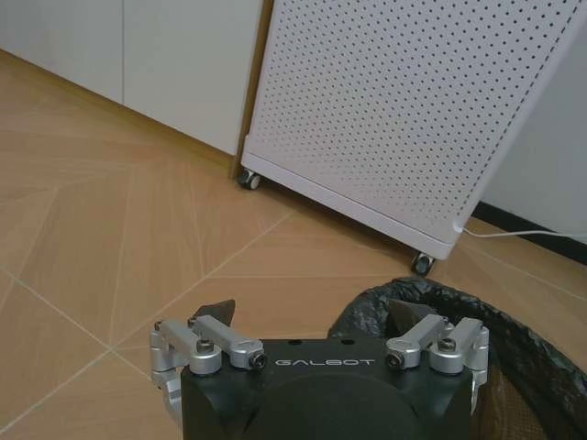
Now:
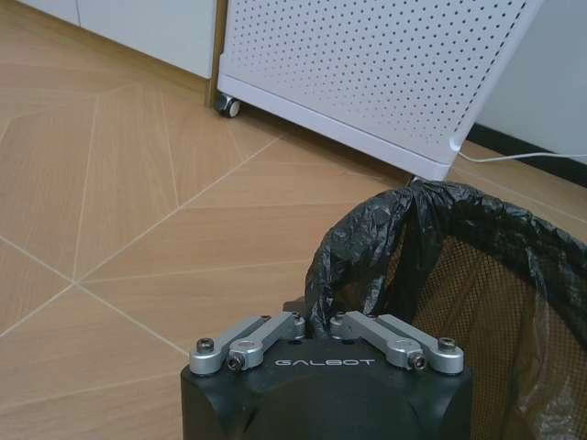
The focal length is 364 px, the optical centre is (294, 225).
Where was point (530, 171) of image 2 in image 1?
[530, 247]
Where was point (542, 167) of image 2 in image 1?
[541, 243]
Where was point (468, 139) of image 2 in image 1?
[473, 216]
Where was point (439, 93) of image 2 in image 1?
[443, 182]
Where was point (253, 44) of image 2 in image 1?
[276, 129]
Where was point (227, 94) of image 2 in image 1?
[249, 170]
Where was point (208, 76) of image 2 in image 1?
[234, 153]
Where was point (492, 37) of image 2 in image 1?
[487, 138]
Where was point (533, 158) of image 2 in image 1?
[533, 235]
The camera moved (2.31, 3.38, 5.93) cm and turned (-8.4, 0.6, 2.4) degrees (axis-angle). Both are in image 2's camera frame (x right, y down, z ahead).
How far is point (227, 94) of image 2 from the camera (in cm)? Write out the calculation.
In image 1: (249, 170)
Lens distortion: small
With the camera's turn undone = (249, 170) rotated by (8.4, -0.6, -2.4) degrees = (240, 116)
Shift in y = 116 - 94 = 22 px
Pixels from centre = 116 - 225 = -109 px
Depth = (focal length * move down - pixels from centre * move ahead) / shift = (364 * 3.38 - (-109) * 5.93) / 22 = (1230.32 - (-646.37)) / 22 = 1876.69 / 22 = 85.3 cm
